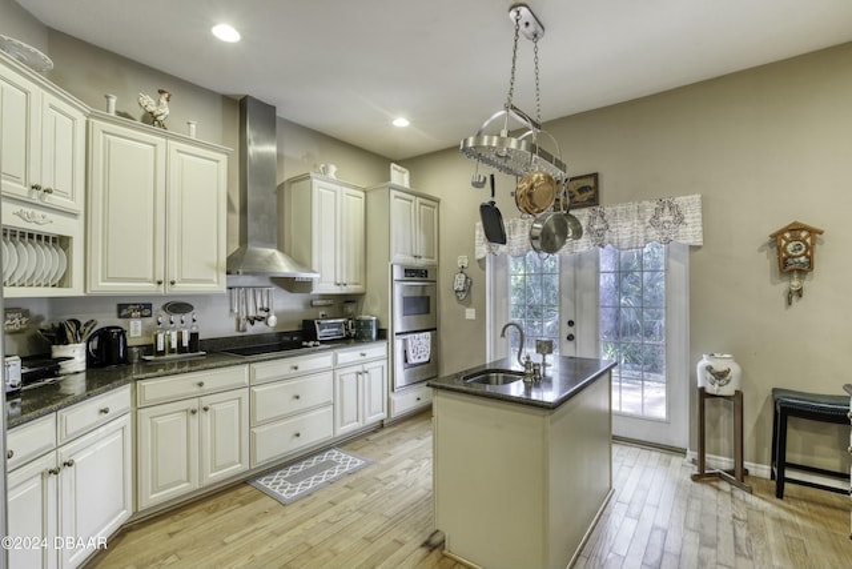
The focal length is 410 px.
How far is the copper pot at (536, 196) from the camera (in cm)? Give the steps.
Opposite edges: (536, 171), (536, 216)
Real size ≈ 25.1 cm
Size in the image = 216 − 171 = 45 px
Depth = focal length × real size ÷ size in the image = 410 × 25.1 ÷ 45 = 228.7 cm
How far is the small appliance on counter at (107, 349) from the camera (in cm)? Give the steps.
Opposite edges: (85, 347), (128, 347)
Real size ≈ 27.0 cm
Size in the image = 128 − 85 = 43 px
Depth = focal length × real size ÷ size in the image = 410 × 27.0 ÷ 43 = 257.4 cm
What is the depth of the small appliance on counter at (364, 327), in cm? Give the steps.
Opposite edges: (366, 315), (366, 341)
Real size ≈ 25.6 cm
Size in the image = 341 − 315 = 26 px
Depth = focal length × real size ÷ size in the image = 410 × 25.6 ÷ 26 = 403.7 cm
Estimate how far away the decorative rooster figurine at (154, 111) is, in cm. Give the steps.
Opposite edges: (160, 89), (160, 128)
Real size ≈ 26.6 cm
Size in the image = 128 − 89 = 39 px
Depth = focal length × real size ÷ size in the image = 410 × 26.6 ÷ 39 = 279.6 cm
